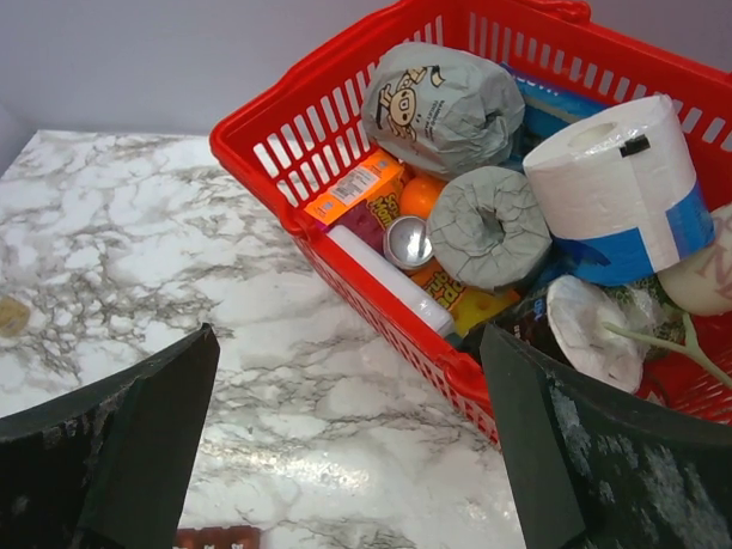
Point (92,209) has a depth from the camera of 734 mm.
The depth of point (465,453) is 465 mm.
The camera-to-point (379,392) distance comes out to 511 mm.
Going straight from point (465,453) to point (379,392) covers 108 mm.
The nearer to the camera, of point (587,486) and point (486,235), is point (587,486).
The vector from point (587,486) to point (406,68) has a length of 431 mm.
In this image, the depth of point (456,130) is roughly 417 mm.
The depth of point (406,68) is 443 mm.
